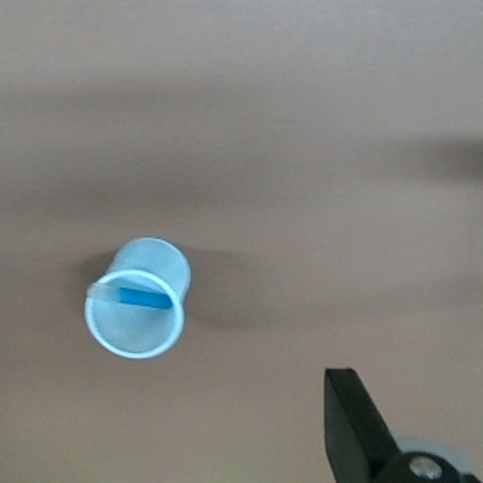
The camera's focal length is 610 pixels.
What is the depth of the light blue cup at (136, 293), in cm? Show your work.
Real size: about 11.9 cm
Endpoints: (128, 356), (144, 239)
Size in pixels = sqrt((144 - 128)^2 + (356 - 239)^2) = 118 px
Distance = focal length * real size / size in pixels = 610 * 11.9 / 118 = 61.5 cm
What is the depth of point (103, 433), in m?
0.707
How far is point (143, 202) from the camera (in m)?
0.637
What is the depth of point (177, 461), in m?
0.707
